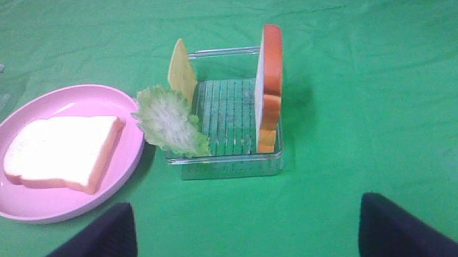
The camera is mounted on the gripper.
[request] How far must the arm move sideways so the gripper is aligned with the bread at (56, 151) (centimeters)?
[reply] left: 22.0 cm
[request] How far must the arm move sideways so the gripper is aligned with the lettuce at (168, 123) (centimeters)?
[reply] left: 7.8 cm
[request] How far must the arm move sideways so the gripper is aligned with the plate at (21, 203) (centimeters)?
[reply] left: 25.0 cm
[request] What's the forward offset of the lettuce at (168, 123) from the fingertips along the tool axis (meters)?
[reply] 0.305 m
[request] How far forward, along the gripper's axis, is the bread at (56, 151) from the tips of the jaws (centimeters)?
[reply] 33.0 cm
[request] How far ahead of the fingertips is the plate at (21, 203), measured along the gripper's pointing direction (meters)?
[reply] 0.289 m
